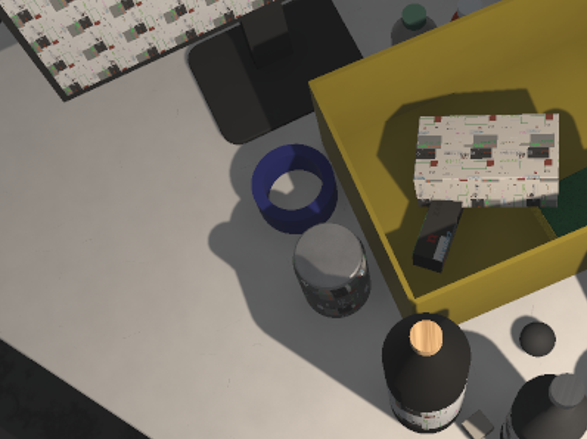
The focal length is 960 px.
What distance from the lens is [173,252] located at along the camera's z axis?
1267mm

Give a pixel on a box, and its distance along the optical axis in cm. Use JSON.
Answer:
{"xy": [488, 159], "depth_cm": 115.2}

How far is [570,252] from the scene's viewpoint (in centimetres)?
107.9

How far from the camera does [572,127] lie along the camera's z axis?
1.253 meters

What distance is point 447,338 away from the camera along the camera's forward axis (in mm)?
900

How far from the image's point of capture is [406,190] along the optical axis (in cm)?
125.2

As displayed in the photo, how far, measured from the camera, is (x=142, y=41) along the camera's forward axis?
3.804 ft
